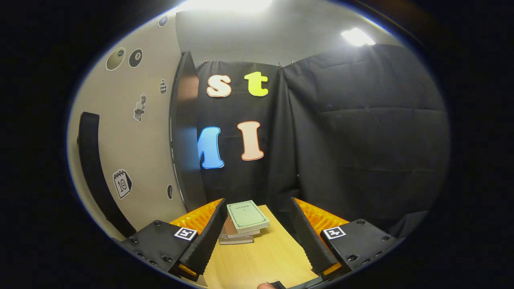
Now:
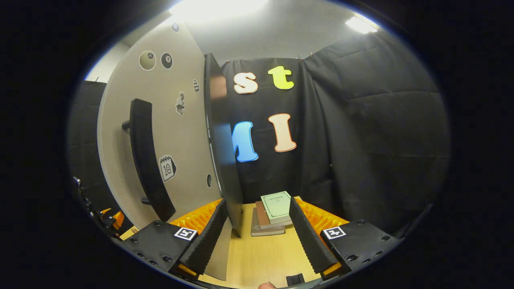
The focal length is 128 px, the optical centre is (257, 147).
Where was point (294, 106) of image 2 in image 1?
[265, 114]
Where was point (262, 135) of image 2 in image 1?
[229, 142]
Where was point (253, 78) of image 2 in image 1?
[228, 82]
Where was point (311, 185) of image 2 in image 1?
[278, 194]
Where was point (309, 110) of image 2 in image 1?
[279, 119]
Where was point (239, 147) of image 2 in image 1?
[204, 153]
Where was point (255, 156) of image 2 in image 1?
[221, 164]
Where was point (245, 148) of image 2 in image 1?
[211, 154]
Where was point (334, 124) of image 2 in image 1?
[304, 135]
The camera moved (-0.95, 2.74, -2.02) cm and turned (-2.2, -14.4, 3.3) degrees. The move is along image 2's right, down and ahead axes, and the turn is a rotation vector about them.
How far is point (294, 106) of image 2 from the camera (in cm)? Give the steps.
In image 1: (265, 114)
Lens distortion: too large to triangulate
Depth ≈ 84.2 cm
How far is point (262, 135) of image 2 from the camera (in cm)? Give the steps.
In image 1: (229, 142)
Lens distortion: small
With the camera's turn undone = (229, 142) rotated by (2.2, 14.4, -3.3) degrees = (261, 138)
Shift in y = 138 − 135 = 3 px, too small to triangulate
Depth ≈ 83.7 cm
